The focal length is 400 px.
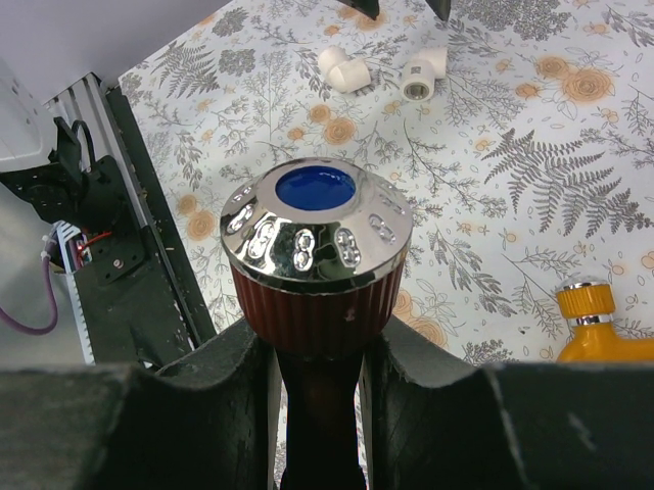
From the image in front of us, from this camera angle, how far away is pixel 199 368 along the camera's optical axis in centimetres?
7.6

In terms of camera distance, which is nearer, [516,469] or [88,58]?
[516,469]

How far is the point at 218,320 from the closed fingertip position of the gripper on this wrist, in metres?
0.31

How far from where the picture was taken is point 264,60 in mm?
563

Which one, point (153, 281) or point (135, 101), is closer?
point (153, 281)

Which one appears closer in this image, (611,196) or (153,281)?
(611,196)

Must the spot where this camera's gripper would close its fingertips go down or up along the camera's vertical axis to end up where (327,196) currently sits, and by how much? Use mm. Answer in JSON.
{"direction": "up", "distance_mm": 28}

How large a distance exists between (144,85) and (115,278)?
325mm

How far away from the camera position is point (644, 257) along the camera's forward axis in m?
0.34

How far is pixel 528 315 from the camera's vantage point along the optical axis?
34.5 cm

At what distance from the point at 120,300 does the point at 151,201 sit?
5.55 inches

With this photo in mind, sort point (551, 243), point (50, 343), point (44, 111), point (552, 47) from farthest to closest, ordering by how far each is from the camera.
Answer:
point (50, 343)
point (552, 47)
point (44, 111)
point (551, 243)

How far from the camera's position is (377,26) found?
526mm

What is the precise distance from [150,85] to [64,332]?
1.256 feet

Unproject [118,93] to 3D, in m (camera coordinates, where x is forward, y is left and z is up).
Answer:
(0.658, 0.344, 0.254)

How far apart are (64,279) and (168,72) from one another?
13.43 inches

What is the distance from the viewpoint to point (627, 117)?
38.4 cm

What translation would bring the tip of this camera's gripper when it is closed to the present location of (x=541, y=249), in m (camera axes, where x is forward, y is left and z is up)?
(0.213, -0.199, 0.015)

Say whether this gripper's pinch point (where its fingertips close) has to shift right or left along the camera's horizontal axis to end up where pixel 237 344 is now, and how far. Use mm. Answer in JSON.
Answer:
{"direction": "left", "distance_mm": 18}

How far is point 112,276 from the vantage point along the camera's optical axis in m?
0.48

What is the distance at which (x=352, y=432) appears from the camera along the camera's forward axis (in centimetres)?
10.7

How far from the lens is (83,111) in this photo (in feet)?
2.11

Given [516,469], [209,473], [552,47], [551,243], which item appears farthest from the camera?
[552,47]

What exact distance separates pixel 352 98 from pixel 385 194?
17.46 inches

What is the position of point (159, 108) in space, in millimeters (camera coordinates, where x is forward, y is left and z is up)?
(590, 245, 204)

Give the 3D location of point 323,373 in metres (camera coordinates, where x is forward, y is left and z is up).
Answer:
(0.096, 0.000, -0.030)

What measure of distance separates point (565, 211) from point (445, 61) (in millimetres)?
206
